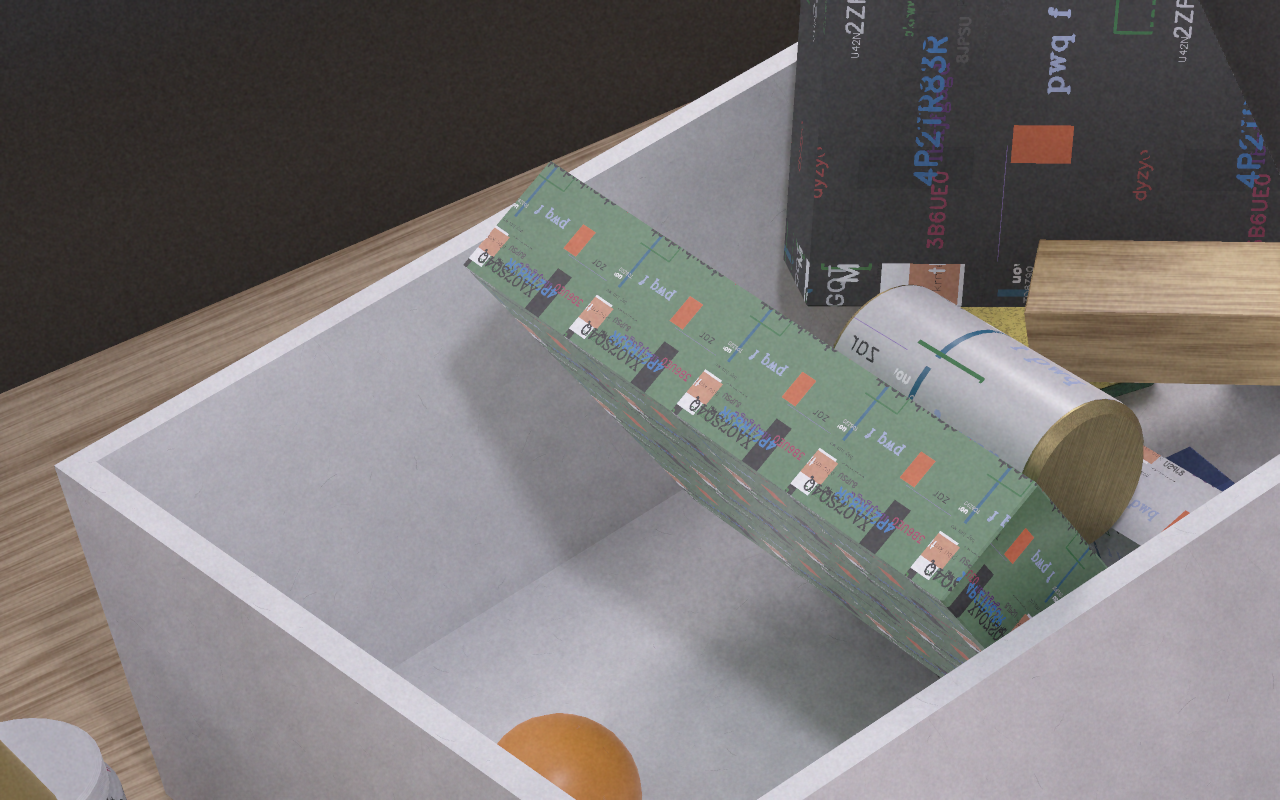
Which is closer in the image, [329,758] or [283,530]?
[329,758]

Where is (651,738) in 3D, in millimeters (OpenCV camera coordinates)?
(5, 138, 1760)

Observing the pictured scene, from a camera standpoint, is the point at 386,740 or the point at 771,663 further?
the point at 771,663

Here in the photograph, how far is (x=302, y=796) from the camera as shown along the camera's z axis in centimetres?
166.0

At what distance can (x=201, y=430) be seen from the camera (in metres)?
1.731

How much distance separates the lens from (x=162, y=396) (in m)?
2.060

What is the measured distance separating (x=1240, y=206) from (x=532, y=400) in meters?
0.308

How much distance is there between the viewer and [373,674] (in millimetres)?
1550

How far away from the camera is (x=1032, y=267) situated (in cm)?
179.5

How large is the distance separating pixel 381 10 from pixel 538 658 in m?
0.409

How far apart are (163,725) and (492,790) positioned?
0.993ft

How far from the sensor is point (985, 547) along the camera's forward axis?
1483 millimetres

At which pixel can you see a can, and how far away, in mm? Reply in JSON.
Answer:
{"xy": [1004, 400], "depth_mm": 1647}

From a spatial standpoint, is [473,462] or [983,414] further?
[473,462]

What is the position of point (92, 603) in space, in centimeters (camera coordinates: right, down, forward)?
(-24.5, 9.1, 192.9)

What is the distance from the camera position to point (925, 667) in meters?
1.762

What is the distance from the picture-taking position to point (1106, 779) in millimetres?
1534

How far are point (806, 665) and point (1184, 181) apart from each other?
255 millimetres
